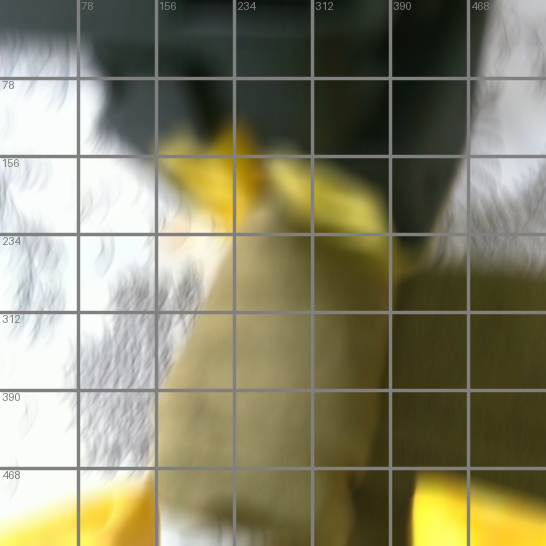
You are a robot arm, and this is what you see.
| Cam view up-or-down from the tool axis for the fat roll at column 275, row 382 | up |
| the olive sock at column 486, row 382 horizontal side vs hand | right |
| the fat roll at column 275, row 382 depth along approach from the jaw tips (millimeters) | 17 |
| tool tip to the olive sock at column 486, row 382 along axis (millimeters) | 45 |
